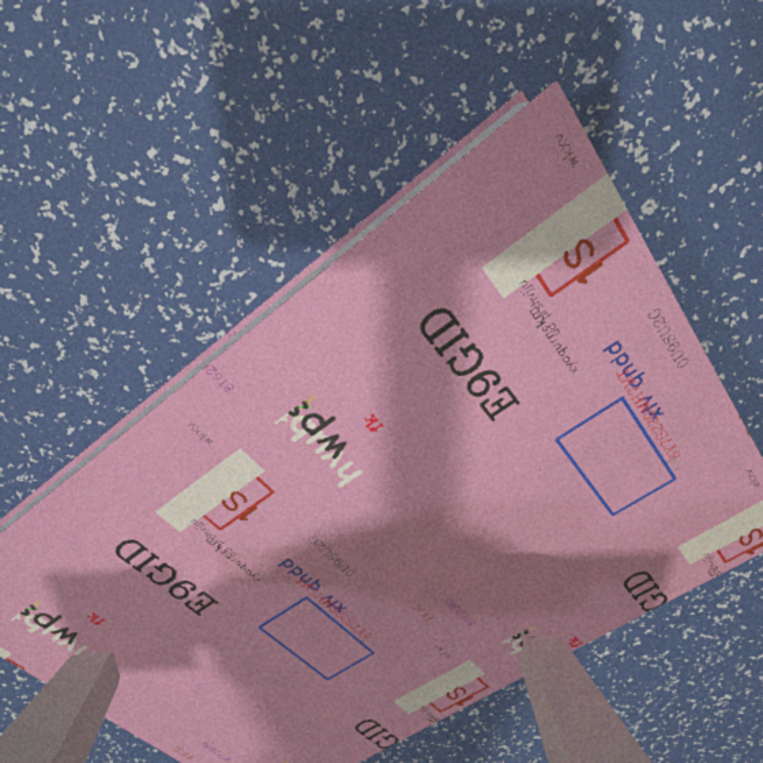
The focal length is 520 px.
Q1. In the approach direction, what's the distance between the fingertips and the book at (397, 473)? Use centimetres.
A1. 2.7 cm more.

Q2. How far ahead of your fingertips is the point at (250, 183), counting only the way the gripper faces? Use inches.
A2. Around 1.8 in to go.

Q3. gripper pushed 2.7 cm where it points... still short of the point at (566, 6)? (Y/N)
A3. Y

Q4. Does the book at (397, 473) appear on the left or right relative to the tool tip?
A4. Right, I think.

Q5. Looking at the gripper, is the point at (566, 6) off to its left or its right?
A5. Right, judging by the image.

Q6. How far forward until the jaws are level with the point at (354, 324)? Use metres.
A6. Looks like 0.026 m.

